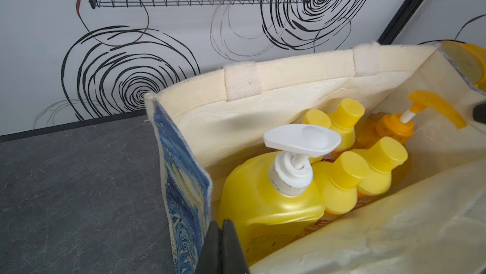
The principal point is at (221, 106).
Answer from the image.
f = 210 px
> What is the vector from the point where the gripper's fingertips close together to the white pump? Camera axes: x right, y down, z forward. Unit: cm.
[6.0, -3.0, 5.4]
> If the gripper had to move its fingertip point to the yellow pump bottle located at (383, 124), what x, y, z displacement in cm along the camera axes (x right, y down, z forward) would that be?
[20.7, -3.4, 16.7]
